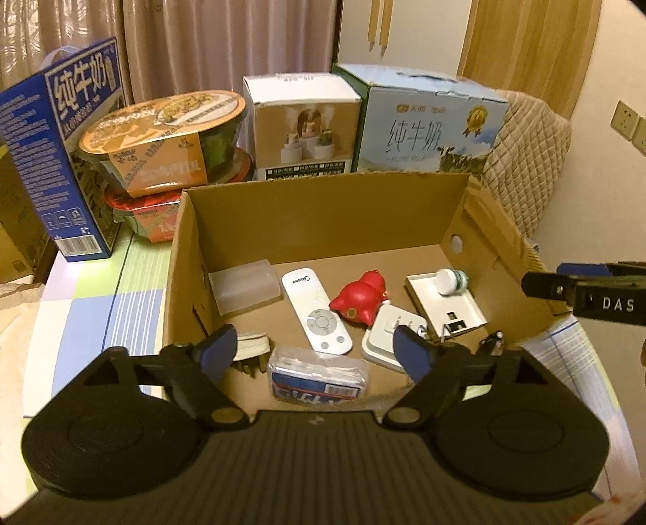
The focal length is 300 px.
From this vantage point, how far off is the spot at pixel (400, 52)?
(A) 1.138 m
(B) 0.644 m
(B) 0.644 m
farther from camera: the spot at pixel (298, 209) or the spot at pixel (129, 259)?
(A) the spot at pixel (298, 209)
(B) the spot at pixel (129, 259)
(B) the spot at pixel (129, 259)
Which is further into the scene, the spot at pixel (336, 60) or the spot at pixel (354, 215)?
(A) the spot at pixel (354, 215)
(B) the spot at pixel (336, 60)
(B) the spot at pixel (336, 60)
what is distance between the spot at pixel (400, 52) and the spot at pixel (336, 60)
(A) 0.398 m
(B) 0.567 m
(B) 0.567 m
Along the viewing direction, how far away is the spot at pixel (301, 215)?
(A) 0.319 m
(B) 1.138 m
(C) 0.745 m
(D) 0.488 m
(A) 0.319 m
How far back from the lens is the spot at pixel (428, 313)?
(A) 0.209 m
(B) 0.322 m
(B) 0.322 m
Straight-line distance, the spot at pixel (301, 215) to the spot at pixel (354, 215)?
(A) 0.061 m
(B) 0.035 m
(A) 0.061 m
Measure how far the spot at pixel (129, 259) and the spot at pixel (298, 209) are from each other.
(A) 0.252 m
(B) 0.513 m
(A) 0.252 m
